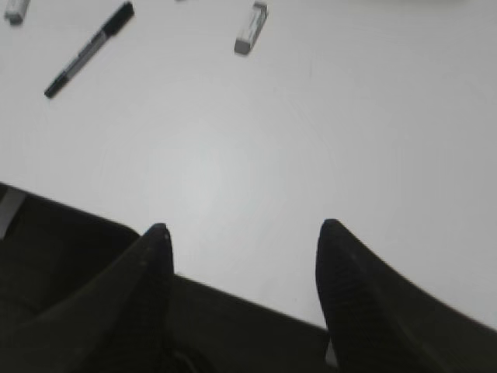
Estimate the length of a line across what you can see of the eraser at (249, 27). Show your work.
True size ≈ 2.0 cm
Opposite edges: (244, 24), (260, 33)
Size in pixels = √((260 − 244)² + (33 − 24)²) = 18 px
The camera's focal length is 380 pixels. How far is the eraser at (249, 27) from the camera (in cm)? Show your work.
Depth = focal length × true size ÷ size in pixels = 380 × 2.0 ÷ 18 = 42.2 cm
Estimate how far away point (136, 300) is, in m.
0.085
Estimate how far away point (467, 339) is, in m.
0.063
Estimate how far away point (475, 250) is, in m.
0.326
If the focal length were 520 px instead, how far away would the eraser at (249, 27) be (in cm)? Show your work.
Depth = focal length × true size ÷ size in pixels = 520 × 2.0 ÷ 18 = 57.8 cm
